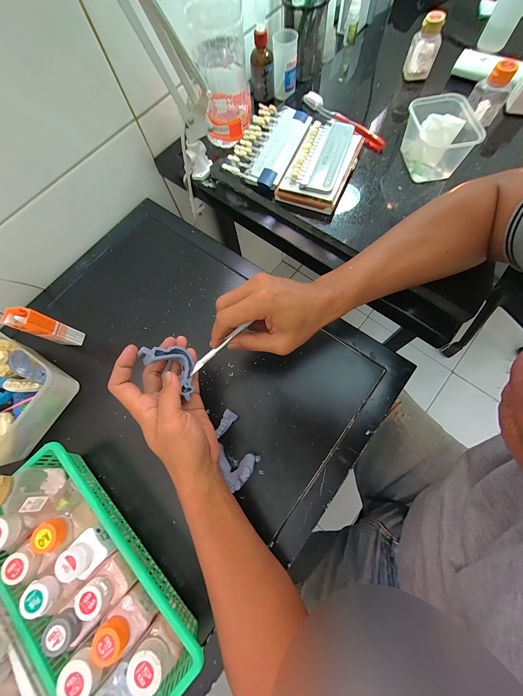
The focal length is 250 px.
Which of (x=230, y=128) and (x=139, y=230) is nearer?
(x=230, y=128)

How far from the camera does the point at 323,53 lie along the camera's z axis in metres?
0.532

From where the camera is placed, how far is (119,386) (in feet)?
0.906

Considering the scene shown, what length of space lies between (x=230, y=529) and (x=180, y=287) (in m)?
0.370

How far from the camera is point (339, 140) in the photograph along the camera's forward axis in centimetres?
39.9

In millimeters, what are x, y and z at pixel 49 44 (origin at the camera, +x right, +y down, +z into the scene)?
(-483, -690, 569)

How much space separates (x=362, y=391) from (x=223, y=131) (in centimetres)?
50.8

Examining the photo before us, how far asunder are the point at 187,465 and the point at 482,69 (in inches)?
32.55

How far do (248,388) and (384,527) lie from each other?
328mm

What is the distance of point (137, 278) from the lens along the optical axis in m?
0.459

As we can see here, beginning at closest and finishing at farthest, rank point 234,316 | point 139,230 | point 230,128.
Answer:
point 234,316, point 230,128, point 139,230

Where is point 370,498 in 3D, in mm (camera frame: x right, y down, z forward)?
(205, 284, 471)

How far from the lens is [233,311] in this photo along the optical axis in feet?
0.860

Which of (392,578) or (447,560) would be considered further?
(392,578)

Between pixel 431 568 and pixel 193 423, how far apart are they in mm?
325

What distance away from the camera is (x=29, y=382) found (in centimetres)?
37.4

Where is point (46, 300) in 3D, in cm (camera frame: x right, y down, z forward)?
(-40.1, -8.8, 46.6)

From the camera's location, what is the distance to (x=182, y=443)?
251 millimetres

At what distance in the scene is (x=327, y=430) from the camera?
0.357 m

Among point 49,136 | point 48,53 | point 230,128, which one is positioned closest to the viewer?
point 230,128

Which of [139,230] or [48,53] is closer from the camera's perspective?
[139,230]

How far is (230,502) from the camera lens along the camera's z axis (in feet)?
0.932

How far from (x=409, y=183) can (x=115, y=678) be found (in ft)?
2.377
